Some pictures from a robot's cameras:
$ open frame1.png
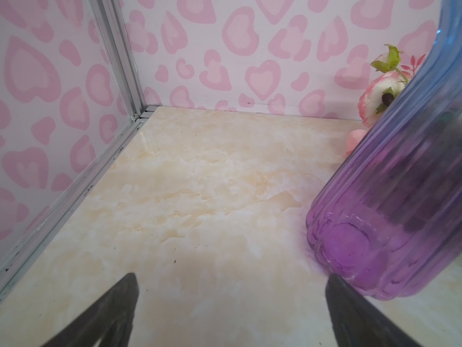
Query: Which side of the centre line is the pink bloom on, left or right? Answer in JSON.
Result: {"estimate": "right"}
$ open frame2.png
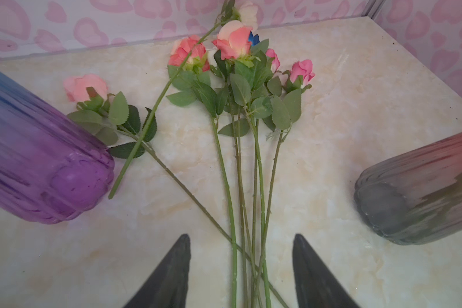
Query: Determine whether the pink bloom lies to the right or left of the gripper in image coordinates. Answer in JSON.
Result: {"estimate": "left"}
